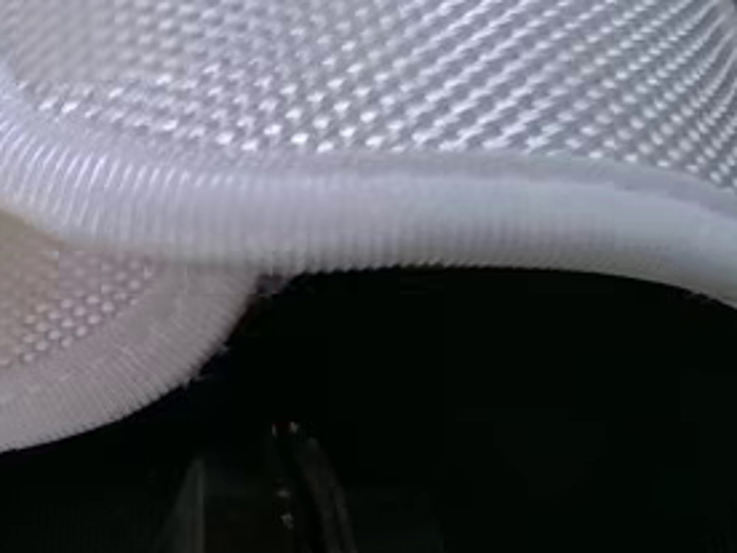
Q: At what distance from the camera does the spot at pixel <463, 145> appear?
A: 0.073 m.
Q: Give the depth of the point at <348, 30> relative to the camera.
A: 0.077 m.
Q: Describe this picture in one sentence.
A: A close-up shows a pale, woven material with a ribbed, rounded edge curving over a very dark area.
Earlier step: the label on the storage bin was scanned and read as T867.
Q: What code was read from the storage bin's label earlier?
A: It was T867.
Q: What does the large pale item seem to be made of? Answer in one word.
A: Fabric
